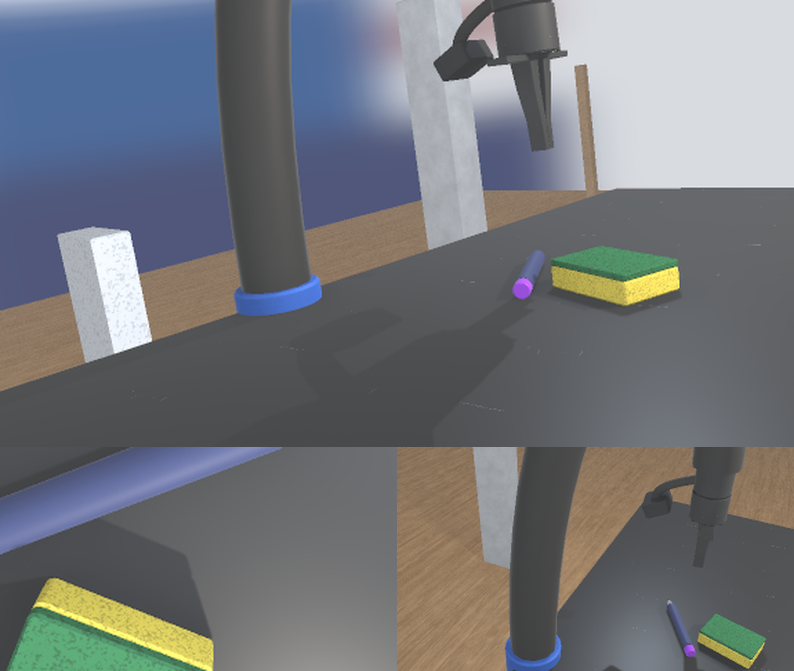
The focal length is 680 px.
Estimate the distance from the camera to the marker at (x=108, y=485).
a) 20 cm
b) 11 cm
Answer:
a
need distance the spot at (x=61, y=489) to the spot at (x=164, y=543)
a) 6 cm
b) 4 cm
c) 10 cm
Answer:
b
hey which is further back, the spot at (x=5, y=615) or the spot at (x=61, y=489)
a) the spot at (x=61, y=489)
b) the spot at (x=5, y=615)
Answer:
b
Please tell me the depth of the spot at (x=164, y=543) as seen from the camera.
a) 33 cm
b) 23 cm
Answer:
b
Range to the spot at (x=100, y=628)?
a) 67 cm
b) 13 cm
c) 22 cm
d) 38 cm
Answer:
c
